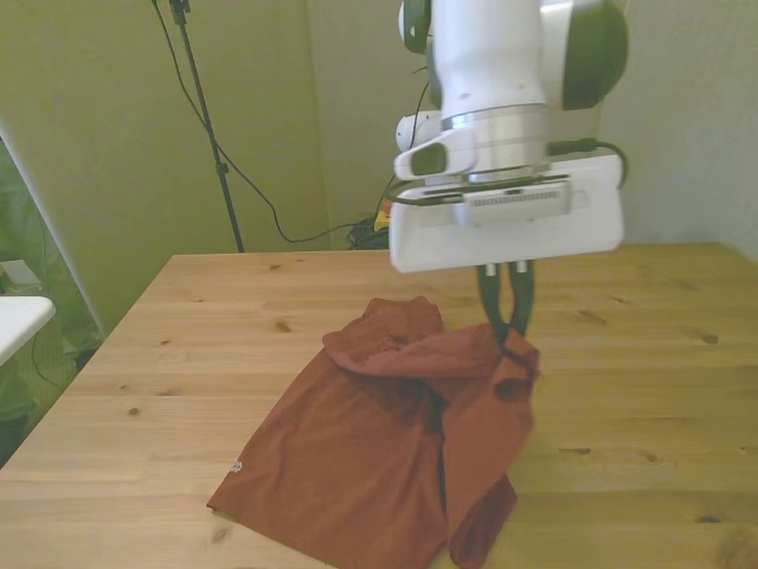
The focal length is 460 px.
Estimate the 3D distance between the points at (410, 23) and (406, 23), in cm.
0.7
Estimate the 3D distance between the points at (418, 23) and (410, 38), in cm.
3.2
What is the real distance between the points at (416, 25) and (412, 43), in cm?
3.3
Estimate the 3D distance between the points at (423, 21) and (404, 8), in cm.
3.7
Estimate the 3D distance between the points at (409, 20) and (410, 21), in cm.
0.3
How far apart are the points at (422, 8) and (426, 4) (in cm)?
1.3
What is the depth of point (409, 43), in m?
0.775
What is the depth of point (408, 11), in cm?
73.7
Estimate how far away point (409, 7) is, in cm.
73.4
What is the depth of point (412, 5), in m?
0.729
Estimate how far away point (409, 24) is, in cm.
74.6
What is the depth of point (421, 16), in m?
0.724
